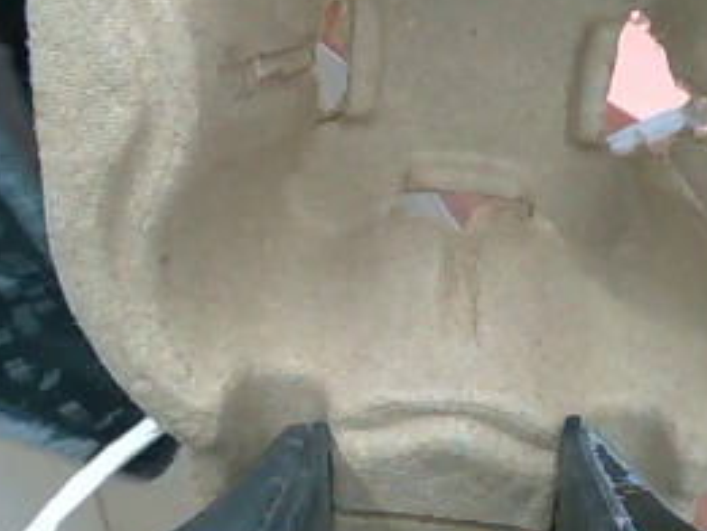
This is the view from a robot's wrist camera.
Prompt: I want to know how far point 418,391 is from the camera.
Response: 5.7 in.

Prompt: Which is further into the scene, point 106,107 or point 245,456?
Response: Point 245,456, I'd say.

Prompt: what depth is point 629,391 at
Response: About 5.7 in.

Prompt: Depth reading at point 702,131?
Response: Looks like 5.7 in.

